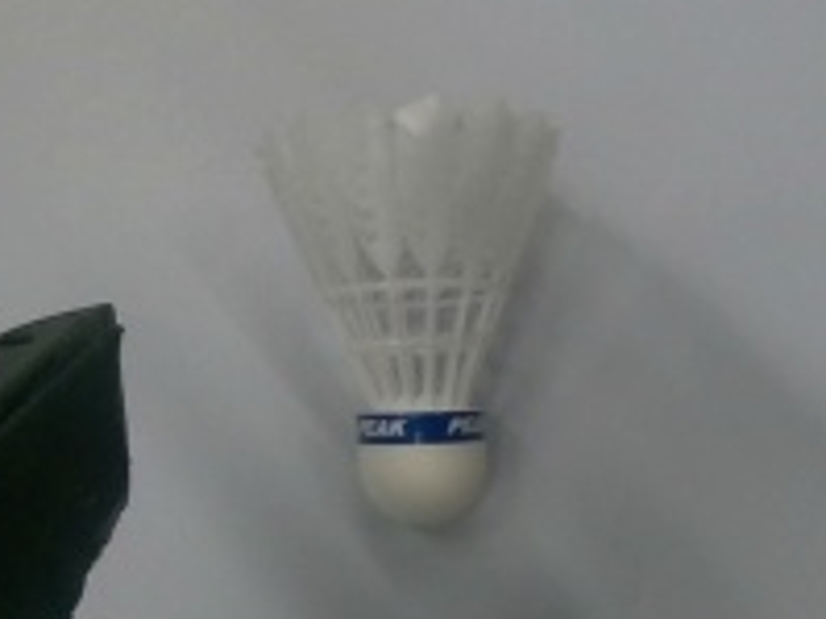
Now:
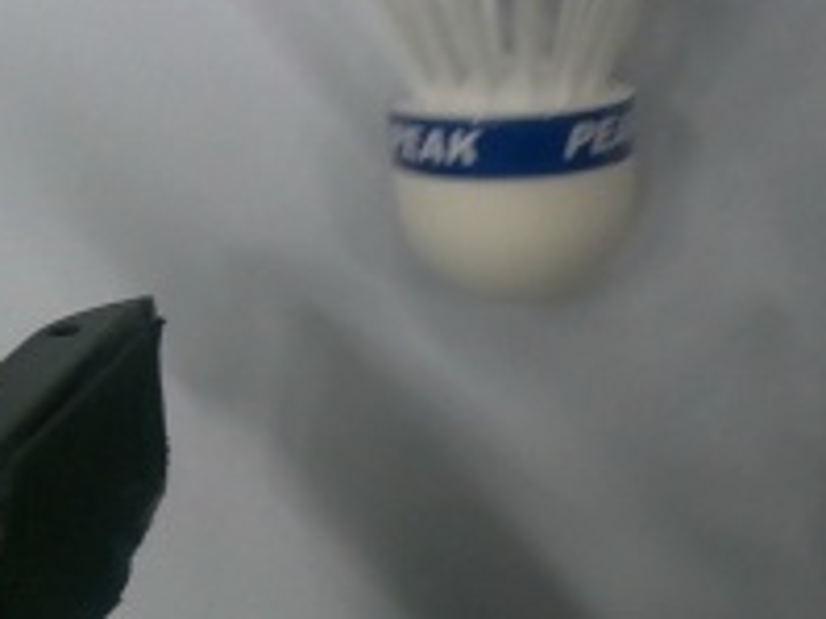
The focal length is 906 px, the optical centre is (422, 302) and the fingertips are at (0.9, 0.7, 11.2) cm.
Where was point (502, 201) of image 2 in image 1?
[417, 456]
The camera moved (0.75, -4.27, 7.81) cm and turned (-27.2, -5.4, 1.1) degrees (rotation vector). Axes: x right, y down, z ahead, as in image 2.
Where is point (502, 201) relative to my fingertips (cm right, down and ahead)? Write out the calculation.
Match in image 1: (417, 456)
Lens distortion: small
With the camera's turn undone = (417, 456) rotated by (27.2, 5.4, -1.1) degrees = (504, 14)
Parallax in y = 14 - 201 = -187 px
Pixels from centre = 14 - 302 = -288 px
Depth = (focal length × move down - pixels from centre × move ahead) / parallax = (906 × (-4.27) - (-288) × 7.81) / (-187) = (-3868.62 - (-2249.28)) / (-187) = -1619.34 / (-187) = 8.7 cm
Right of the camera = (x - centre x) × depth / focal length = (502 - 422) × 8.7 / 906 = 0.8 cm
Down from the camera = (y - centre y) × depth / focal length = (201 - 302) × 8.7 / 906 = -1.0 cm
Offset = (right, down, depth) - fingertips = (0.8, -1.0, 8.7) - (0.9, 0.7, 11.2) = (-0.1, -1.7, -2.5) cm
If I closed now, would that point be between the fingertips? no
